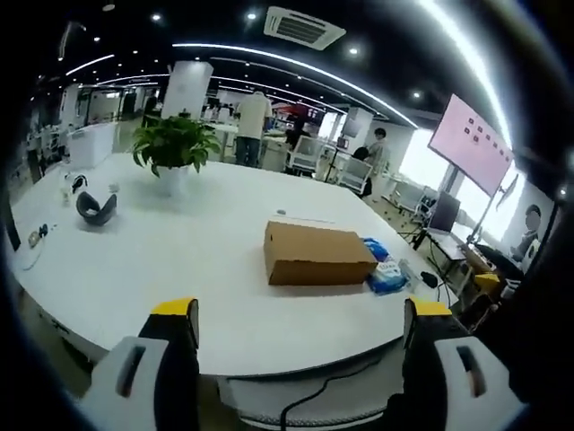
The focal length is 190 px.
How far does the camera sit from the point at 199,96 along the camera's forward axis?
414.9 centimetres

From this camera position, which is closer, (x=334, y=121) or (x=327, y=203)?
(x=327, y=203)

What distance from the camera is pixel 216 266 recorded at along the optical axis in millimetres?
431

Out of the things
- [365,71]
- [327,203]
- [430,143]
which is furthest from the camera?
[365,71]

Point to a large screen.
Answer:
[471,144]

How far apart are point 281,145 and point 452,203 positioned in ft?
9.404

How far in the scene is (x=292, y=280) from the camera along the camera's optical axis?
44.5cm

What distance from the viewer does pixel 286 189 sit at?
1.049 m

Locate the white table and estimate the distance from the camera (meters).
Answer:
(179, 260), 0.397 meters

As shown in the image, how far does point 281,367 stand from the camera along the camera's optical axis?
0.861ft

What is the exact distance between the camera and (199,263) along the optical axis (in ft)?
1.370

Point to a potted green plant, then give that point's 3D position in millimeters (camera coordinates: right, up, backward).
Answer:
(173, 148), at (-420, 236, -507)

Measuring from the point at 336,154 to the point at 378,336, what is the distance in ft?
13.118

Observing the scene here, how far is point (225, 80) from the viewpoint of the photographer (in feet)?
15.777

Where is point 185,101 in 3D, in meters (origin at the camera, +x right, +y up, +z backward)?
(-3.214, 3.348, -3.914)

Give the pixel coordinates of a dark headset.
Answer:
(96, 207)

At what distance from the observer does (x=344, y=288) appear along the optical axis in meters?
0.498

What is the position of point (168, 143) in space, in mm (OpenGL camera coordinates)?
(-437, 253, -490)

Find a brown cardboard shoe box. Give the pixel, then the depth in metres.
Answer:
(314, 253), 0.447 metres

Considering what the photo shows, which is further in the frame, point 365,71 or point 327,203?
point 365,71

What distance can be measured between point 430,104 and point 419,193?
2243mm

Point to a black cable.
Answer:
[314,395]

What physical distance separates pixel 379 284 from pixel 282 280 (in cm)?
29.1
